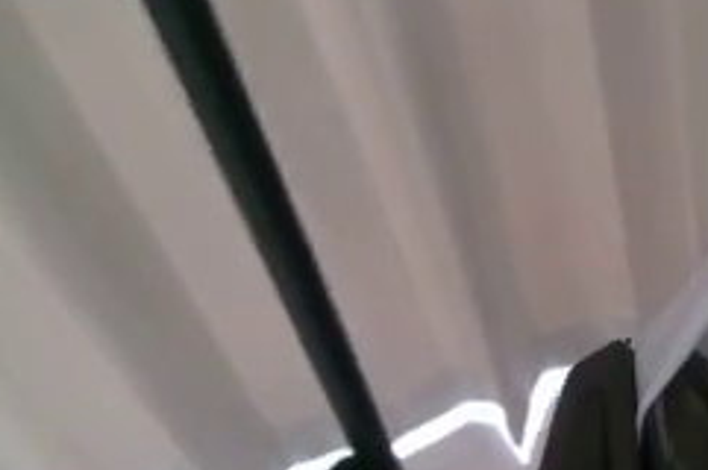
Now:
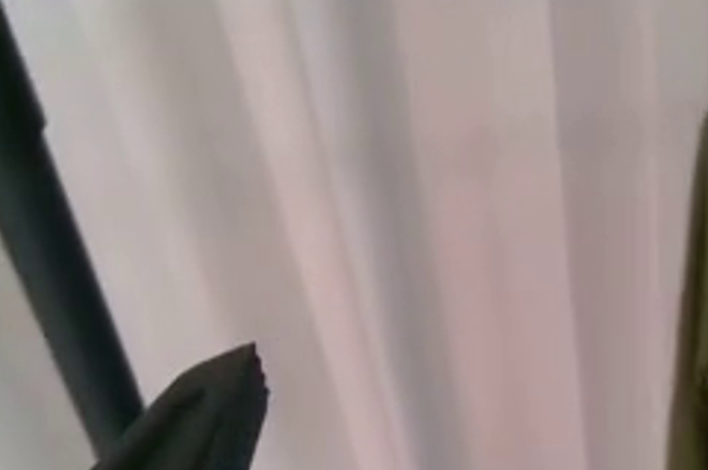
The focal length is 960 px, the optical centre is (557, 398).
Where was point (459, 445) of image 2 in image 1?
[493, 214]
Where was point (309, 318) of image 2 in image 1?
[329, 95]
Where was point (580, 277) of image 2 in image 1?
[595, 20]
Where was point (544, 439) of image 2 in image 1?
[576, 200]
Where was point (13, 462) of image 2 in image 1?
[66, 272]
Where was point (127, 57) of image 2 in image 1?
out of view
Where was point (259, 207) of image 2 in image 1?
out of view
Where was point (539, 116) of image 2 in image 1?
out of view
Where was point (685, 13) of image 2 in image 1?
out of view
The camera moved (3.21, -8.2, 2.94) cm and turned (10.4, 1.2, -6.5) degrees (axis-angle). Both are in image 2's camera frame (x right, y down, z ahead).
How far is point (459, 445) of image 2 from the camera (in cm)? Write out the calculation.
Same point in image 1: (493, 214)
Lens distortion: small
Without the rotation = (493, 214) rotated by (-10.4, -1.2, 6.5) degrees = (485, 383)
Parallax in y = 383 - 445 = -62 px
Pixels from centre = 383 - 398 = -15 px
Depth = (focal length × move down - pixels from centre × move ahead) / parallax = (960 × (-8.2) - (-15) × 2.94) / (-62) = (-7872 - (-44.1)) / (-62) = -7827.9 / (-62) = 126.3 cm
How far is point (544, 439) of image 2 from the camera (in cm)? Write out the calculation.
Same point in image 1: (576, 200)
Lens distortion: small
Without the rotation = (576, 200) rotated by (-10.4, -1.2, 6.5) degrees = (568, 379)
Parallax in y = 379 - 439 = -60 px
Pixels from centre = 379 - 398 = -19 px
Depth = (focal length × move down - pixels from centre × move ahead) / parallax = (960 × (-8.2) - (-19) × 2.94) / (-60) = (-7872 - (-55.86)) / (-60) = -7816.14 / (-60) = 130.3 cm
